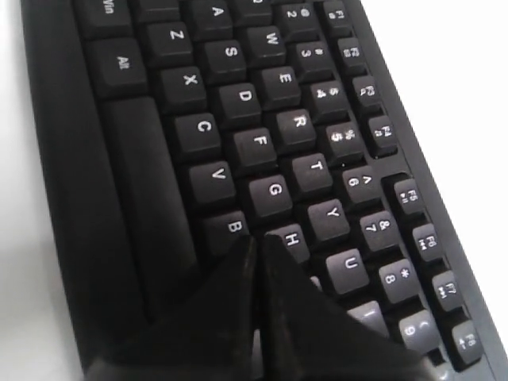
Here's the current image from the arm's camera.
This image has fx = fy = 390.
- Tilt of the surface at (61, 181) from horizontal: 35 degrees
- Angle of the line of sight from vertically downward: 25 degrees
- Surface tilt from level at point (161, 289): 9 degrees
